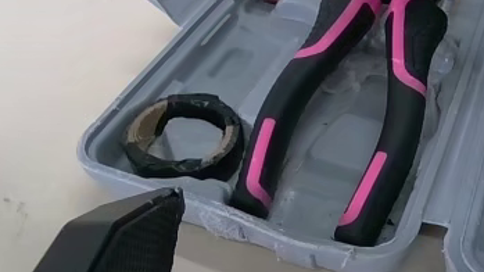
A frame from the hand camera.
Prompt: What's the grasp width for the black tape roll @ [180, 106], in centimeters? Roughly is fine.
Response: 4

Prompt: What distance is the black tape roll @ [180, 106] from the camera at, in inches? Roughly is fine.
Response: 8

